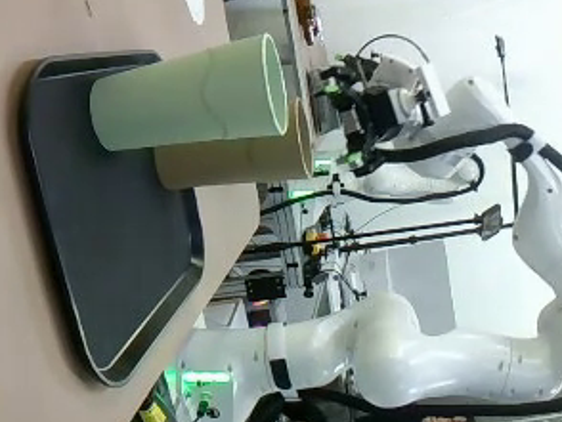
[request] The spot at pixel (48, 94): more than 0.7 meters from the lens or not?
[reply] no
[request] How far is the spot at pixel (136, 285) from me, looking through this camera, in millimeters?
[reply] 624
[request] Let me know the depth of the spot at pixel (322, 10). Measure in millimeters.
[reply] 3258
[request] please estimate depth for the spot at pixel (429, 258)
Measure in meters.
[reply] 2.574
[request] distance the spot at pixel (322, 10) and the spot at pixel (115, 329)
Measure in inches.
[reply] 114.9
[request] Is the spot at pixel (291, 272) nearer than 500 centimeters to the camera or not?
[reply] yes
